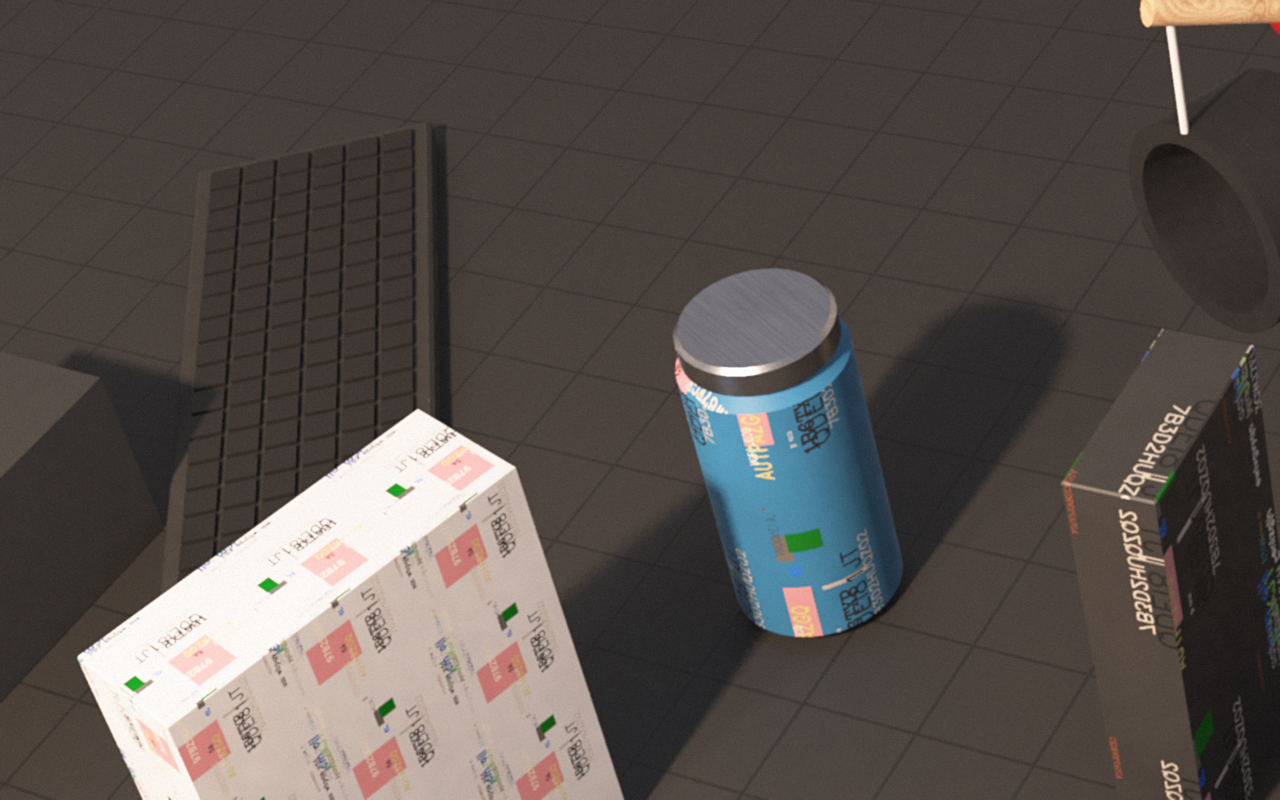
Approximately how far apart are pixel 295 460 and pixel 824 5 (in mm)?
426

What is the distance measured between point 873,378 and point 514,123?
1.054 feet

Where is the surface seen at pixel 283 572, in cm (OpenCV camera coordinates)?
(-12.9, 6.3, 114.3)

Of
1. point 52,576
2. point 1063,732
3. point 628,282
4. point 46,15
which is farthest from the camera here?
point 46,15

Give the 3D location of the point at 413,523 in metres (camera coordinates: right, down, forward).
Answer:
(-0.082, 0.045, 1.148)

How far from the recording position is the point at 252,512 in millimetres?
1461

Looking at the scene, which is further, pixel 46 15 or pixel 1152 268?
pixel 46 15

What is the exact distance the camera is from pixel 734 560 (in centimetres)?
132.7

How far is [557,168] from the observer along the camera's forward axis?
165.2cm

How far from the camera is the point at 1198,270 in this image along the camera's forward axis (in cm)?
127.9

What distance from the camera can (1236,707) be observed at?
1.19 meters

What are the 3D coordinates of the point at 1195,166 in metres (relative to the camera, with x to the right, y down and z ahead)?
(0.226, -0.095, 1.281)

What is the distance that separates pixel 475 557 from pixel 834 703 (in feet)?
0.70

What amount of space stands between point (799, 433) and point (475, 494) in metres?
0.17

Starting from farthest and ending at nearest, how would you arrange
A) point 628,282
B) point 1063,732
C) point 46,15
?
1. point 46,15
2. point 628,282
3. point 1063,732

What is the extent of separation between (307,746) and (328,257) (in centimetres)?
50.5

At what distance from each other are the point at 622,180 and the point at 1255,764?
1.784ft

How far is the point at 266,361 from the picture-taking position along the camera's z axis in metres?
1.55

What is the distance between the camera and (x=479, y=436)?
4.904ft

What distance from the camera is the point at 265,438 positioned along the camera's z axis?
150.2 cm

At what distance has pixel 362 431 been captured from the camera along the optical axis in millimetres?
1490

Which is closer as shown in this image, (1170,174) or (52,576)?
(1170,174)
